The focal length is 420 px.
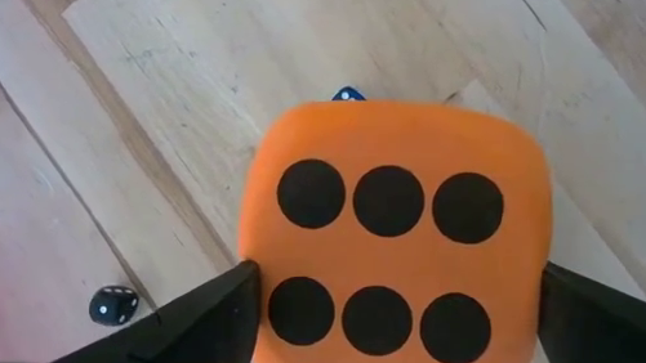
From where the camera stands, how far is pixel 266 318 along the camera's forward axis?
3.99 inches

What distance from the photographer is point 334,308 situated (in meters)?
0.098

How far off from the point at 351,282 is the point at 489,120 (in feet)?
0.169

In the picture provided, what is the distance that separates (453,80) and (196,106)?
114 millimetres

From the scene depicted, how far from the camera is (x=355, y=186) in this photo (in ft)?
0.326

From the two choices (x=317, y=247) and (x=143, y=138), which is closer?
(x=317, y=247)

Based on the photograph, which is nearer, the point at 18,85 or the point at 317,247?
the point at 317,247

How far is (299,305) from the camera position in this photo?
100mm

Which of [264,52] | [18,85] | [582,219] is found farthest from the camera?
[18,85]

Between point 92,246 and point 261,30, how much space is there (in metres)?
0.127

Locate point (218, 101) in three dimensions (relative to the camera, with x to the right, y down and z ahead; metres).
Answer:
(-0.046, -0.036, 0.194)

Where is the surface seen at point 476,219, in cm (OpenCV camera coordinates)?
(3.6, 0.9, 9.4)

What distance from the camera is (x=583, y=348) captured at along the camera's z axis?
7.8cm

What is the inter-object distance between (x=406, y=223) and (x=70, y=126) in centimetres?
17.9

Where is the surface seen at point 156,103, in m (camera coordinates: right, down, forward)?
(-0.075, -0.035, 0.200)

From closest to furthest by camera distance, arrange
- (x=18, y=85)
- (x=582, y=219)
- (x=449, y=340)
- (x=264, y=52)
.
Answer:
(x=449, y=340), (x=582, y=219), (x=264, y=52), (x=18, y=85)

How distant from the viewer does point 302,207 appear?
0.101 metres

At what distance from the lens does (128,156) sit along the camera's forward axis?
0.201 m

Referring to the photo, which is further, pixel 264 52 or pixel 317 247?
pixel 264 52

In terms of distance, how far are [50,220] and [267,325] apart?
156 millimetres

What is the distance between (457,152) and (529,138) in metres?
0.020

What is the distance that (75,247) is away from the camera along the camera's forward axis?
20.4 centimetres

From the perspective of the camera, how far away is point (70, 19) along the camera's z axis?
0.685 ft
